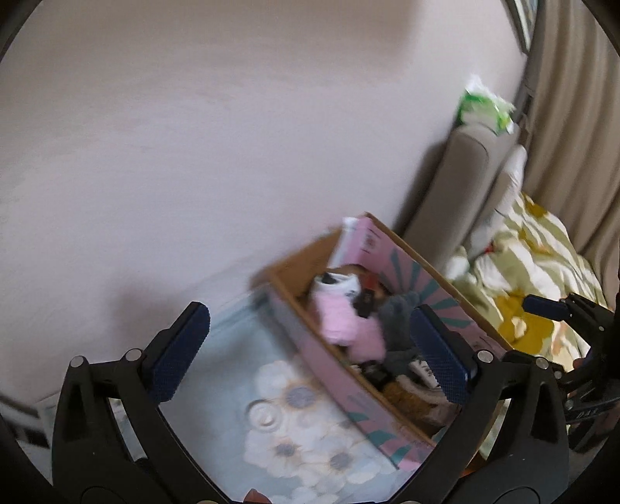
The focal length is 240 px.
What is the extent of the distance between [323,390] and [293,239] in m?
0.20

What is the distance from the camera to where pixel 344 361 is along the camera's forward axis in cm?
20.5

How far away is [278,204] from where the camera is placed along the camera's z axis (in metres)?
0.26

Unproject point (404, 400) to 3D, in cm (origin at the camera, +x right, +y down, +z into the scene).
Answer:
(11.0, 18.1, 22.1)

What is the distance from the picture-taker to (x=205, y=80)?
124mm

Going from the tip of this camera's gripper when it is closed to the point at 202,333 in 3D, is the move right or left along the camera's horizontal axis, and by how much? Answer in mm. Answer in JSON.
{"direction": "left", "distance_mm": 50}

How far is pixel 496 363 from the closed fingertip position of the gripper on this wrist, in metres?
0.10

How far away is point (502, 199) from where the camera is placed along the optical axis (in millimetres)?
480

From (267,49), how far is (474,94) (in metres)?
0.49

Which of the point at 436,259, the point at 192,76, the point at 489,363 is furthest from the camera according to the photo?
the point at 436,259

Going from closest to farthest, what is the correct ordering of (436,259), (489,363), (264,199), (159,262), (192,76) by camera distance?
(489,363) → (192,76) → (159,262) → (264,199) → (436,259)

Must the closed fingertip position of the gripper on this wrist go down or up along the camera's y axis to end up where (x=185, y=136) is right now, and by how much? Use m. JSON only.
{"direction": "up", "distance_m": 0.113}

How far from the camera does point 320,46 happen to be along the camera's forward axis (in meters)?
0.16

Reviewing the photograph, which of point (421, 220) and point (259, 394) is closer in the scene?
point (259, 394)

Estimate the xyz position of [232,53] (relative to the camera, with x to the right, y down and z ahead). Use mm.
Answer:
(-55, -137, 122)

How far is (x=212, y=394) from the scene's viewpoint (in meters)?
0.24

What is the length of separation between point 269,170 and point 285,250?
0.399ft

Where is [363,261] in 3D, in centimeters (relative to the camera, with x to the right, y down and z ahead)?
(8.2, 2.4, 36.0)

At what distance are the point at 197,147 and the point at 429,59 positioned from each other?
36.2 centimetres

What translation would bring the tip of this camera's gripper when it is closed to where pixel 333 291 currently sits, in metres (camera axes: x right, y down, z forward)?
(0.030, 0.024, 0.175)

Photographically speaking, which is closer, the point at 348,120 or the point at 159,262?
the point at 159,262

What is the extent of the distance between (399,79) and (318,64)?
14.8cm

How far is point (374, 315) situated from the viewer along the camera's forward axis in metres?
0.30

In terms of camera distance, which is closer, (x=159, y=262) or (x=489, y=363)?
(x=489, y=363)

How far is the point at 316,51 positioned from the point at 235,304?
1.040 ft

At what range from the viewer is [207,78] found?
4.90 inches

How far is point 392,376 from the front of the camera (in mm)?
242
